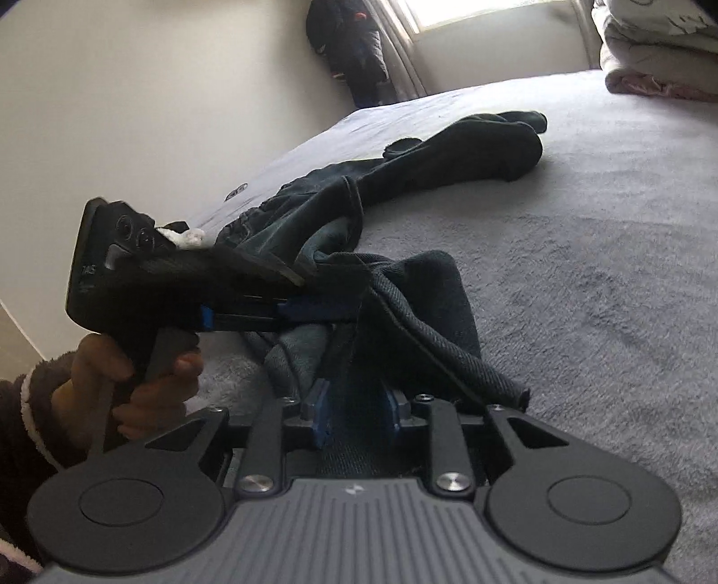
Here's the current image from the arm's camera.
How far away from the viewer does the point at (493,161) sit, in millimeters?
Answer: 339 mm
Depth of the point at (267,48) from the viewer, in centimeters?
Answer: 175.5 cm
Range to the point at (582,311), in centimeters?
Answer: 16.1 cm
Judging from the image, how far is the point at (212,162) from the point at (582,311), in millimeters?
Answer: 2010 mm
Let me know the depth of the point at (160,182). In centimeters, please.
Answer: 151.2 cm
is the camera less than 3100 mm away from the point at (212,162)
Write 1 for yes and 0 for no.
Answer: 1
